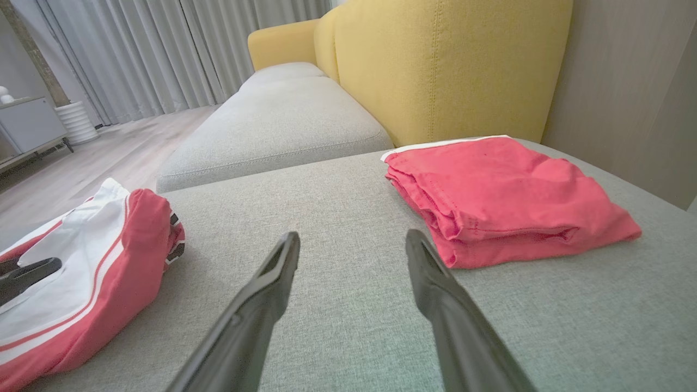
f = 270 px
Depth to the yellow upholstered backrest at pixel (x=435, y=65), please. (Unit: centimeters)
49.2
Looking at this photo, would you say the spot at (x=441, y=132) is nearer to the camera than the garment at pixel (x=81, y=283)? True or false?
False
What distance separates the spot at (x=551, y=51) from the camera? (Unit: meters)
0.489
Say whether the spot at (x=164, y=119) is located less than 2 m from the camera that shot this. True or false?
False
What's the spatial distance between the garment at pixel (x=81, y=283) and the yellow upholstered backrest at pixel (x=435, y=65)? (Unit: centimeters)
57.3
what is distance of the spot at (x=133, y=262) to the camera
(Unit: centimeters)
16.6
